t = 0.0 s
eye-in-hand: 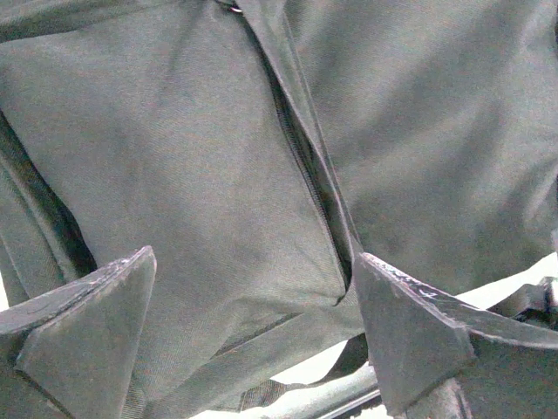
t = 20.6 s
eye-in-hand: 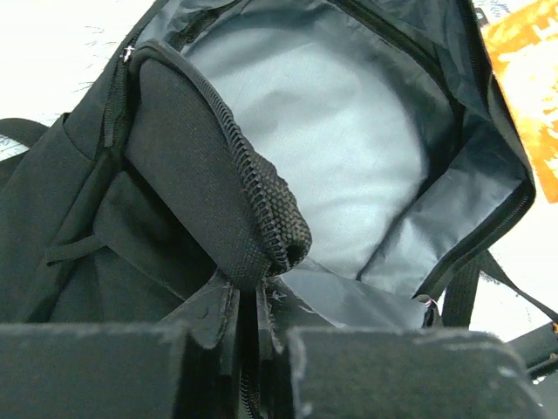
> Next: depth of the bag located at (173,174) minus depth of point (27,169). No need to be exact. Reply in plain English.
My estimate is -10 centimetres.
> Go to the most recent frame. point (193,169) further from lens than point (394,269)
no
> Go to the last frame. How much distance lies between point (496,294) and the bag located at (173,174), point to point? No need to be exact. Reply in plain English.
It's about 36 centimetres.
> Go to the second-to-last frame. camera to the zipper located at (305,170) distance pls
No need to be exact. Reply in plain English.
Estimated at 22 centimetres.
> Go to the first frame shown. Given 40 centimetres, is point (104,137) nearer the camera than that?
yes
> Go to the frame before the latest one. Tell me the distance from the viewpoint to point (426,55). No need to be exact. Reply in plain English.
The depth is 28 centimetres.
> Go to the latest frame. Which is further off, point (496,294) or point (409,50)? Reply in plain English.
Point (496,294), I'd say.
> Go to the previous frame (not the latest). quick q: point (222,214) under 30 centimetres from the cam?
yes
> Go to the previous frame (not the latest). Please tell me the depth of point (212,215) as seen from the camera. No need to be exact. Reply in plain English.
It's roughly 20 centimetres from the lens.
